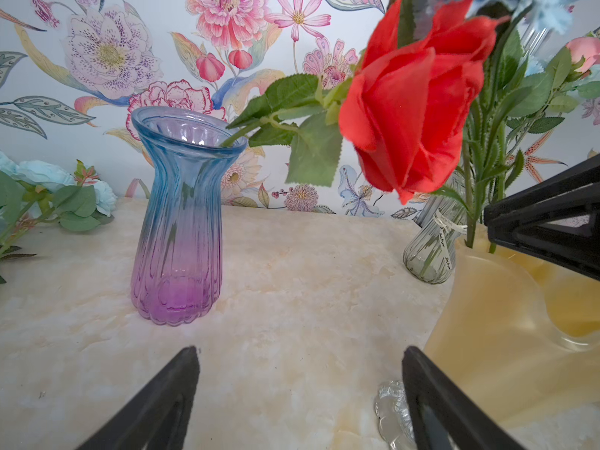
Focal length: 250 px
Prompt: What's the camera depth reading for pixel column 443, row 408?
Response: 7.0 cm

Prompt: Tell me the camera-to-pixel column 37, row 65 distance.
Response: 34.6 cm

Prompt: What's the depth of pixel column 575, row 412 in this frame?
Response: 39.3 cm

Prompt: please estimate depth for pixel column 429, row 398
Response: 7.8 cm

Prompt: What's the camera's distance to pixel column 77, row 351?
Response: 25.8 cm

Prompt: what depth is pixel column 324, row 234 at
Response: 58.3 cm

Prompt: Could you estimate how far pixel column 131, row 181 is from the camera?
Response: 46.6 cm

